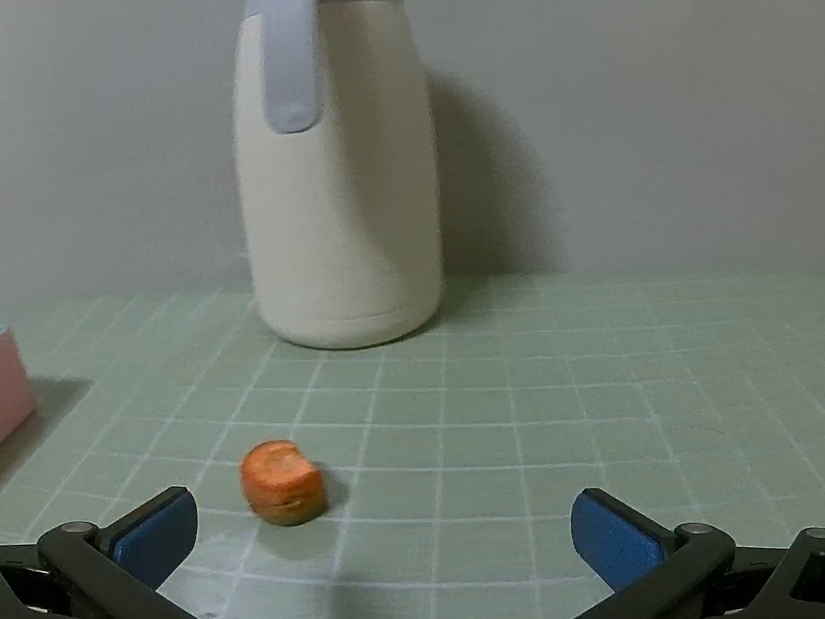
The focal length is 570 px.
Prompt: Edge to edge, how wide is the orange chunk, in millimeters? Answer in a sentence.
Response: That'd be about 34 mm.

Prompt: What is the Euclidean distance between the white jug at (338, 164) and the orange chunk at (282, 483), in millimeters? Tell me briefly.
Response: Somewhere around 175 mm.

